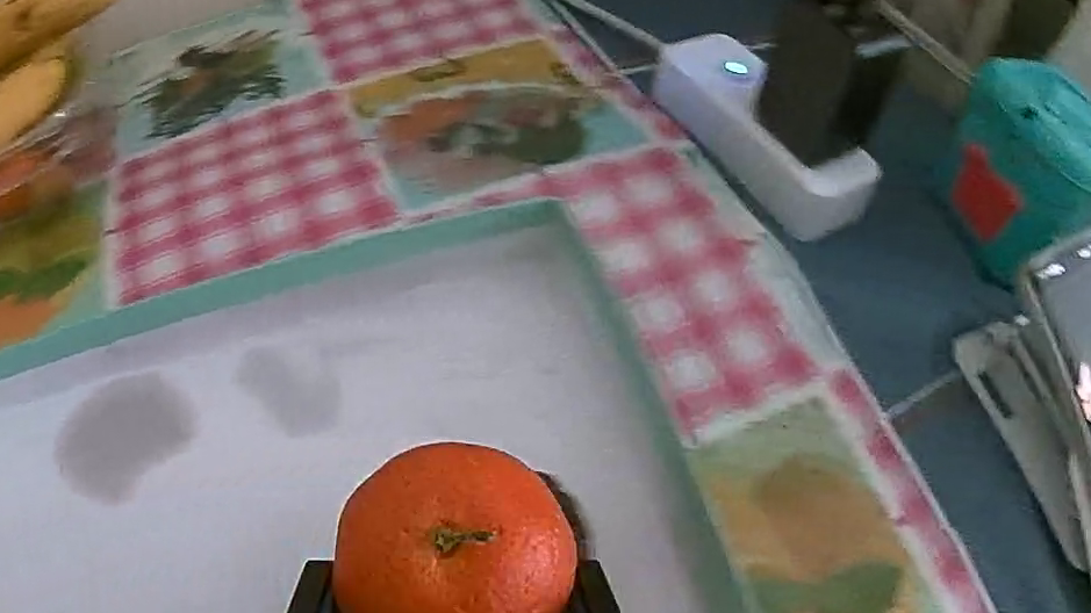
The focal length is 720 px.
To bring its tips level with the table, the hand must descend 90 millimetres.
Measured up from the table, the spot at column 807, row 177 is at 26 millimetres.
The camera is 220 millimetres above the table.
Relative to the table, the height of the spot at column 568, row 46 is 0 millimetres.
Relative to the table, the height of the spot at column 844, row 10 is 98 millimetres.
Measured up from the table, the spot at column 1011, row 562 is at 0 millimetres.
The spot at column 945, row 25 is 15 millimetres above the table.
